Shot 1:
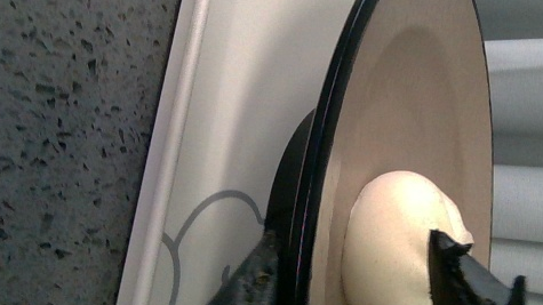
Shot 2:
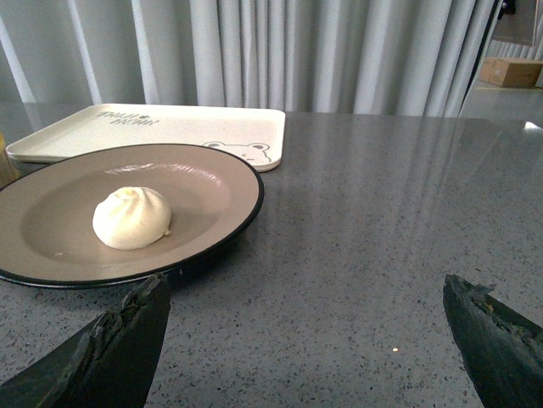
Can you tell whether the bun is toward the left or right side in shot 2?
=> Left
